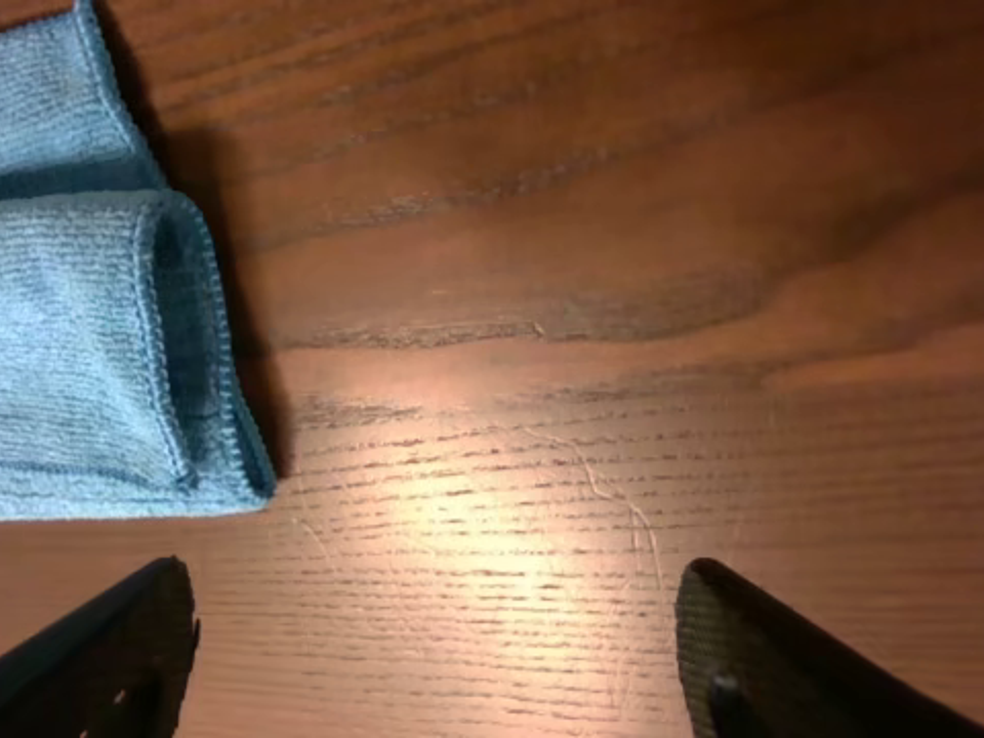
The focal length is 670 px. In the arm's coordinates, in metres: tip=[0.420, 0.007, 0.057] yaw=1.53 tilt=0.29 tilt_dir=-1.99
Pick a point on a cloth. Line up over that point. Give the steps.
Cloth: at (11, 390)
Spot straight below the gripper: (505, 429)
Offset right in the image ≈ -0.129 m
Offset up in the image ≈ 0.001 m
Image right, in the arm's axes = (cos(yaw), sin(yaw)) = (cos(1.53), sin(1.53)) = (0.041, 0.999)
Image up, in the arm's axes = (-sin(yaw), cos(yaw)) = (-0.999, 0.041)
Move = offset right * image right + offset up * image up = -0.129 * (0.041, 0.999) + 0.001 * (-0.999, 0.041) = (-0.006, -0.129) m
Goal = tip + move = (0.420, 0.007) + (-0.006, -0.129) = (0.414, -0.122) m
Distance to move = sqrt((-0.006)^2 + (-0.129)^2) = 0.129 m
Lined up before moving (within 0.02 m)? 0.129 >= 0.02, so no
